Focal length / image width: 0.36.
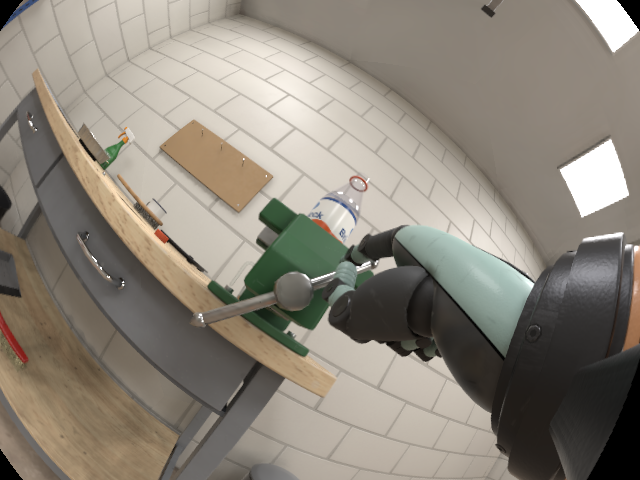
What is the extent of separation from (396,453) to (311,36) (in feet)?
10.447

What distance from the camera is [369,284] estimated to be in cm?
8.9

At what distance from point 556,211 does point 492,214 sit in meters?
0.840

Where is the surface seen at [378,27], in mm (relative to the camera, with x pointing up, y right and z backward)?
(1675, 461, -1223)

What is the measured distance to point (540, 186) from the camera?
1370 millimetres

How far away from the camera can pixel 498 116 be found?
4.096 feet

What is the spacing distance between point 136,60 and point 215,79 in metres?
0.904

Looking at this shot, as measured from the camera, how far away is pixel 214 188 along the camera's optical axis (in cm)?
95.5

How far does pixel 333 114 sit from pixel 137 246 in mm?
1390

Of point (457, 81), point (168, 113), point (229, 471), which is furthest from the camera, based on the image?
point (457, 81)

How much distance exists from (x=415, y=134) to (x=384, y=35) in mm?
883

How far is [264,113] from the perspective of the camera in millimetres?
1176

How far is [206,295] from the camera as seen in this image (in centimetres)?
26.8

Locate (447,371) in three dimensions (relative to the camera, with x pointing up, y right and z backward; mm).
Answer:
(-771, 748, -1053)

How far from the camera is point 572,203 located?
1.185 m

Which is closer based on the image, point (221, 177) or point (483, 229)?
point (221, 177)

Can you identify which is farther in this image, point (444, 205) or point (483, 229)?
point (483, 229)

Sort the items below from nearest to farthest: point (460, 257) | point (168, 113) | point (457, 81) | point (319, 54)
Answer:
1. point (460, 257)
2. point (168, 113)
3. point (457, 81)
4. point (319, 54)

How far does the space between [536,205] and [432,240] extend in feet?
8.318

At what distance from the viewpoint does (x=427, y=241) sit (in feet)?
0.283

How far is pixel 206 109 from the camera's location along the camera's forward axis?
1076 mm

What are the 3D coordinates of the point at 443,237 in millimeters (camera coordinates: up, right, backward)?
(1, 49, -83)

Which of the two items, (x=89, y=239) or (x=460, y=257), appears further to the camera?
(x=89, y=239)
